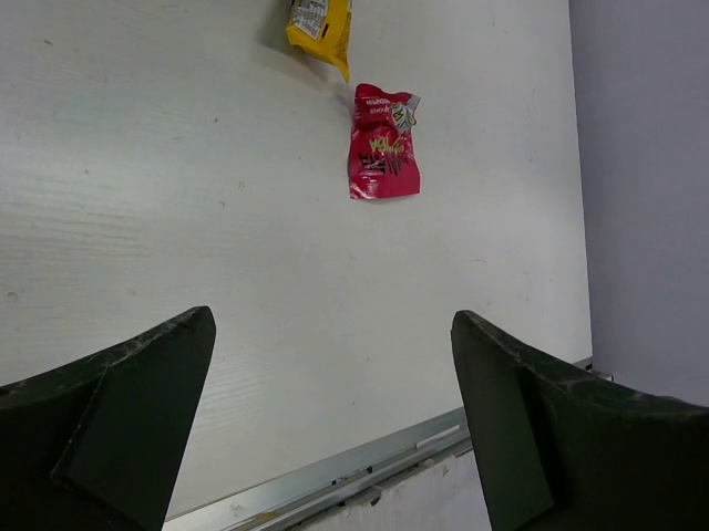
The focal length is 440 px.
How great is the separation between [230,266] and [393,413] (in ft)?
0.662

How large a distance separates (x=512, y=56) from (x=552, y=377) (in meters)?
0.618

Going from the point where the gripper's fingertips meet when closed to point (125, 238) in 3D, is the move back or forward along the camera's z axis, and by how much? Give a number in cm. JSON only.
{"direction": "forward", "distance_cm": 9.4}

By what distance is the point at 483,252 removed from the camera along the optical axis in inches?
19.89

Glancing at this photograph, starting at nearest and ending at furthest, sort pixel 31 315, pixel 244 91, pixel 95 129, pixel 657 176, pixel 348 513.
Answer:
pixel 31 315, pixel 95 129, pixel 244 91, pixel 348 513, pixel 657 176

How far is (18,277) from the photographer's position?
0.688ft

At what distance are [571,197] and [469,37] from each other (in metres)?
0.331

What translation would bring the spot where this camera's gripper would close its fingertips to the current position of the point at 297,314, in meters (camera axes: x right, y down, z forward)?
(-0.030, 0.016, 0.172)

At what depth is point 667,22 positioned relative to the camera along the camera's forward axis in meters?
0.691

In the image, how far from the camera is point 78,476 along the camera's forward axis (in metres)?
0.076

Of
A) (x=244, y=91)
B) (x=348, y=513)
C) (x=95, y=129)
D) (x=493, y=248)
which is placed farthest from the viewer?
(x=493, y=248)

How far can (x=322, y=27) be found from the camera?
1.011 ft

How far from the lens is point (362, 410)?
360mm

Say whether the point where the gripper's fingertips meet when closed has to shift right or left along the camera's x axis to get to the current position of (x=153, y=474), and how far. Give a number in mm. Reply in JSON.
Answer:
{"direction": "left", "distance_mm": 42}

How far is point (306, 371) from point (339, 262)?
0.089 meters

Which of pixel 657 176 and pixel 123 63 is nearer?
pixel 123 63

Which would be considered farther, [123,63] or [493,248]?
[493,248]

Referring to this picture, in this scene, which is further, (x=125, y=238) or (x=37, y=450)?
(x=125, y=238)

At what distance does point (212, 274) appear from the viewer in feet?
0.911

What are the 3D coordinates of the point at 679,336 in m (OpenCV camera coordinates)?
(0.532, 0.107, 0.686)

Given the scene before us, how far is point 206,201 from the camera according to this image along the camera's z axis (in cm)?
27.8

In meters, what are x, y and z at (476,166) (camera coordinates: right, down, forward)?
(0.153, -0.121, 0.506)

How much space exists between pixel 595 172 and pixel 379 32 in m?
0.550

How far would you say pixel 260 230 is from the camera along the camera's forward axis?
0.304 meters

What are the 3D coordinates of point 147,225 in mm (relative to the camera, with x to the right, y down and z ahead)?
(-116, -26, 252)

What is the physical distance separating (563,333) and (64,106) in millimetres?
658

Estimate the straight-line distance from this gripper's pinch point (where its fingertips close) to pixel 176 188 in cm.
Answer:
16.6
